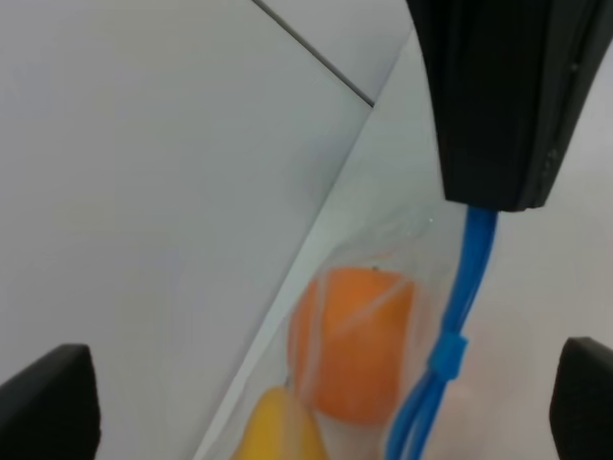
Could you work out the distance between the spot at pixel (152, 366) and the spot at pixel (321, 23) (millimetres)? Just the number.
322
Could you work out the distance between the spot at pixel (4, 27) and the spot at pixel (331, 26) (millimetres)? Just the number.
275
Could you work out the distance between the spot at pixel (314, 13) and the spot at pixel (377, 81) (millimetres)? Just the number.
89
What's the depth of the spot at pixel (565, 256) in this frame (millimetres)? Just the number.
311
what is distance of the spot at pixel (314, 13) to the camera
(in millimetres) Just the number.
535
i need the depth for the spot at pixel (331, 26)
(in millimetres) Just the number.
549
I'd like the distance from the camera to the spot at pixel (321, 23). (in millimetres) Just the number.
541
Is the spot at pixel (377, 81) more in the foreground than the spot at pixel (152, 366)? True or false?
false
